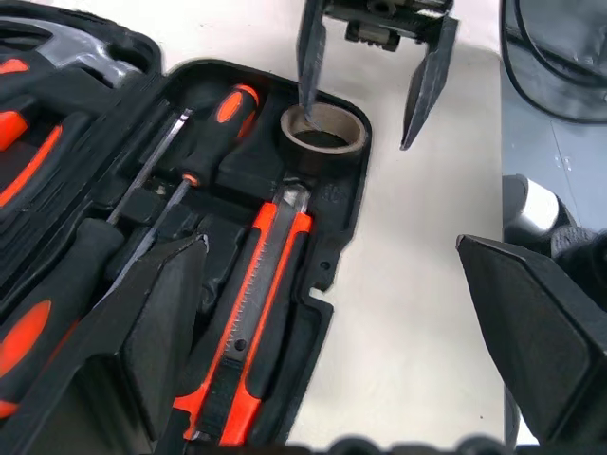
Question: Compute the depth of pixel (89,52) in camera coordinates. Use millimetres.
Answer: 241 millimetres.

Question: Is pixel (151,172) less than 500 millimetres from the camera? Answer yes or no.
Answer: yes

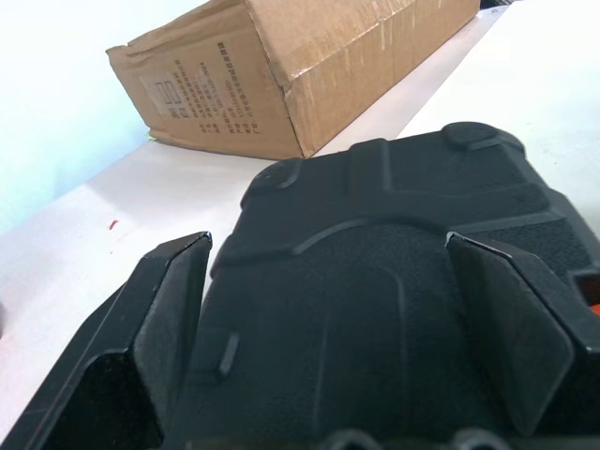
Question: Compute the depth of the case lid at (375,282) in camera coordinates. Use millimetres.
Answer: 106 millimetres.

Question: Is pixel (155,281) less than 200 millimetres from the camera? Answer yes or no.
Answer: yes

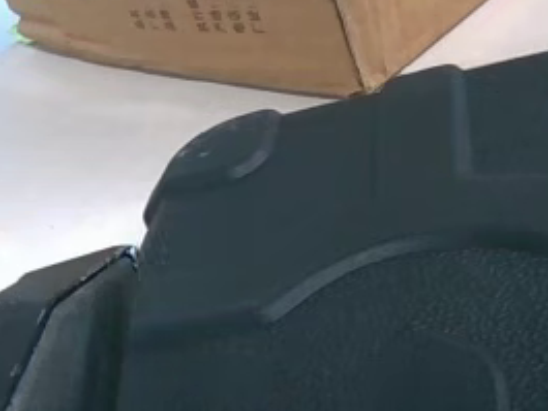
Question: Compute the depth of pixel (232,358) in camera coordinates. Use millimetres.
Answer: 119 millimetres.

Question: Is pixel (338,73) less than 740 millimetres from the camera? Answer yes or no.
Answer: yes

